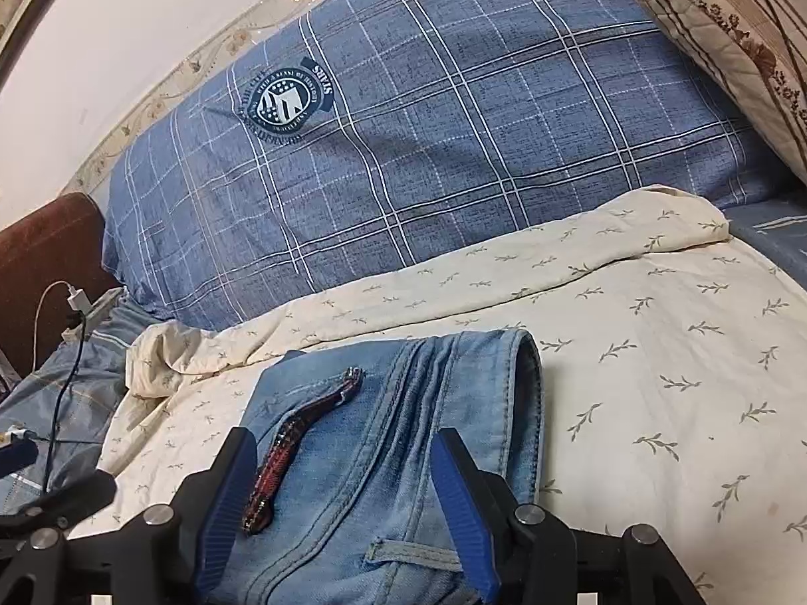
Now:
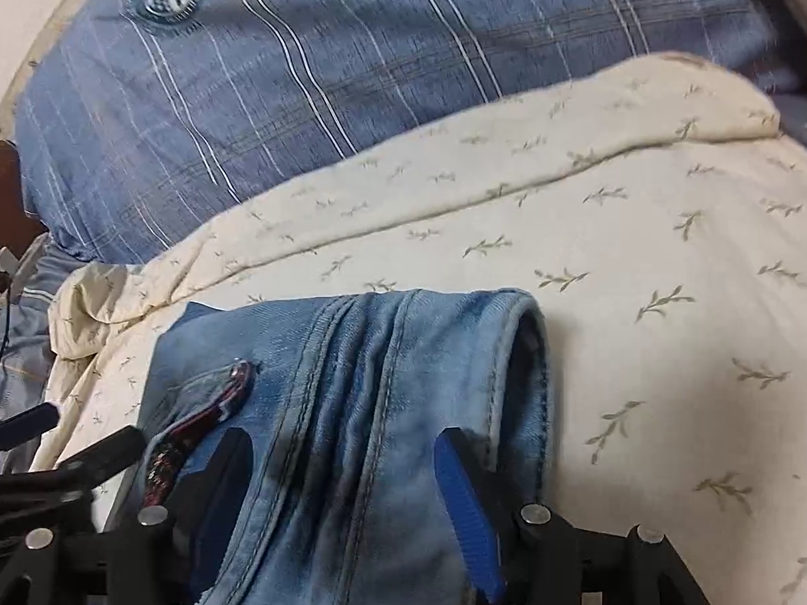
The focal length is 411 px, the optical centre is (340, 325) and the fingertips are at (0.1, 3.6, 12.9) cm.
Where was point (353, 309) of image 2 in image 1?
[426, 342]
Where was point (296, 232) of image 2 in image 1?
[368, 317]
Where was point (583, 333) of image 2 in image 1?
[567, 372]
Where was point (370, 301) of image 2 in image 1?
[436, 339]
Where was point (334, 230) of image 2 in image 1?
[399, 317]
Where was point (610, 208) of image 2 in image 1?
[591, 300]
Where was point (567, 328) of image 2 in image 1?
[556, 370]
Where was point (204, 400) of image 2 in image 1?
[323, 393]
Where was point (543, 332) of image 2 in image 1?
[537, 359]
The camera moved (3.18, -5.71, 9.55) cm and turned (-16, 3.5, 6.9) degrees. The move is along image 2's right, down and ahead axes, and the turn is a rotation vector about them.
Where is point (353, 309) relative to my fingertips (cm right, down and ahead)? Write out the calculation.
Match in image 1: (426, 342)
Lens distortion: small
Corrected for the turn = (426, 342) rotated by (16, -3.5, -6.9) degrees = (397, 217)
Shift in y = 217 - 309 = -92 px
Pixels from centre = 217 - 325 = -108 px
Depth = (focal length × move down - pixels from centre × move ahead) / shift = (411 × (-5.71) - (-108) × 9.55) / (-92) = (-2346.81 - (-1031.4)) / (-92) = -1315.41 / (-92) = 14.3 cm
Right of the camera = (x - centre x) × depth / focal length = (353 - 340) × 14.3 / 411 = 0.5 cm
Down from the camera = (y - centre y) × depth / focal length = (309 - 325) × 14.3 / 411 = -0.6 cm
From the fingertips = (right, down, depth) - fingertips = (0.5, -0.6, 14.3) - (0.1, 3.6, 12.9) = (0.4, -4.2, 1.4) cm
Is that point where the fingertips would close? no
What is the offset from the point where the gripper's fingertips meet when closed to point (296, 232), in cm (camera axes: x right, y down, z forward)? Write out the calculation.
Match in image 1: (368, 317)
Lens distortion: small
Corrected for the turn = (368, 317) rotated by (16, -3.5, -6.9) degrees = (335, 197)
Shift in x = 335 - 296 = 39 px
Pixels from centre = 335 - 340 = -5 px
Depth = (focal length × move right - pixels from centre × move ahead) / shift = (411 × 3.18 - (-5) × 9.55) / 39 = (1306.98 - (-47.75)) / 39 = 1354.73 / 39 = 34.7 cm
Right of the camera = (x - centre x) × depth / focal length = (296 - 340) × 34.7 / 411 = -3.7 cm
Down from the camera = (y - centre y) × depth / focal length = (232 - 325) × 34.7 / 411 = -7.9 cm
From the fingertips = (right, down, depth) - fingertips = (-3.7, -7.9, 34.7) - (0.1, 3.6, 12.9) = (-3.8, -11.5, 21.8) cm
Is that point where the fingertips would close? no
